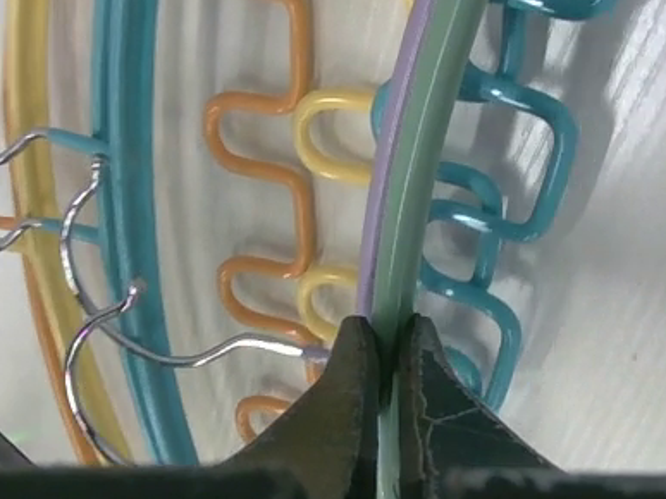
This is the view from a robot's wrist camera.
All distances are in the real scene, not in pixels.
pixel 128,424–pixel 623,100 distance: 21.6cm.
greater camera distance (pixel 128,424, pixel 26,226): Pixel 128,424.
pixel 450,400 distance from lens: 9.7cm.
